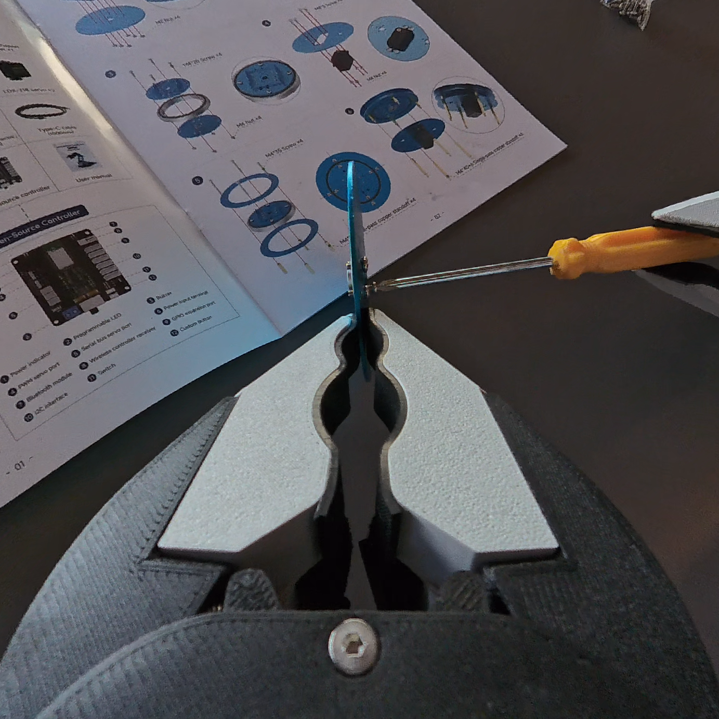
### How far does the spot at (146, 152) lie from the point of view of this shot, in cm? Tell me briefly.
Relative to the camera, the spot at (146, 152) sits at a depth of 20.6cm.

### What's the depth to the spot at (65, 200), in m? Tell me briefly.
The camera sees the spot at (65, 200) at a depth of 0.178m.

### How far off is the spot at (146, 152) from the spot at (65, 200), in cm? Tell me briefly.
distance from the spot at (65, 200) to the spot at (146, 152) is roughly 4.9cm

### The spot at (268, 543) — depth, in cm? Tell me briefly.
From the lens, the spot at (268, 543) is about 6.6cm away.

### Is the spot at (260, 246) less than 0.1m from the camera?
nope

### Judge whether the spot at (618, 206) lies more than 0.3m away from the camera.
nope

